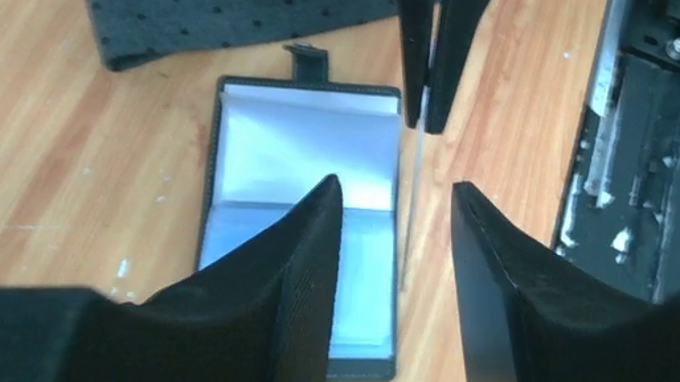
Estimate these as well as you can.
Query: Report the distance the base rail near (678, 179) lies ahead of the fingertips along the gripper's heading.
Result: 12.2 cm
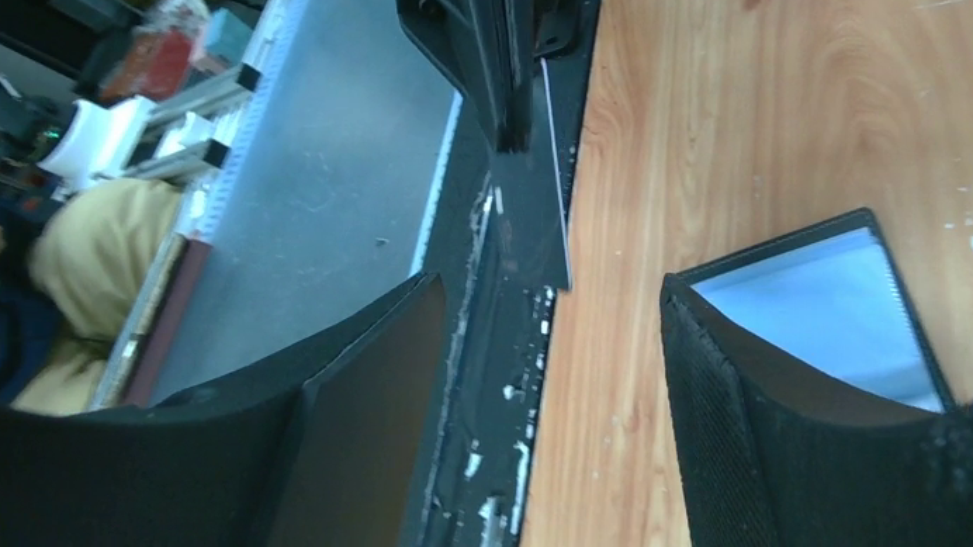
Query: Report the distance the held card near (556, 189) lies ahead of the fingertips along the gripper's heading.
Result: 4.5 cm
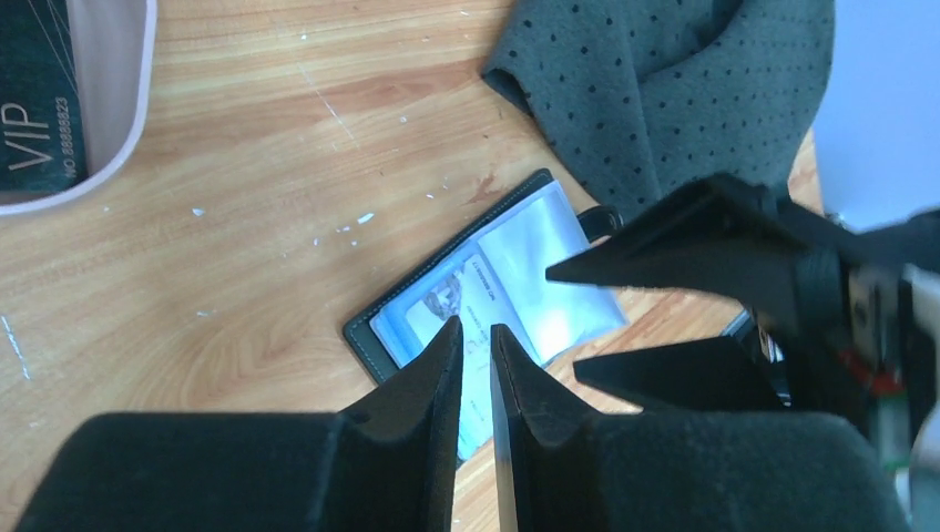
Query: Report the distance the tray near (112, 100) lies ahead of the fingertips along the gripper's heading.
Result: 6.6 cm
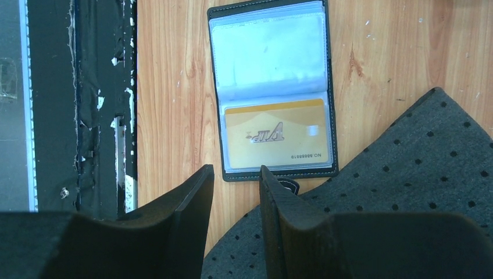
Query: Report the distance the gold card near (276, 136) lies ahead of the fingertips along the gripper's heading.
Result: 6.0 cm
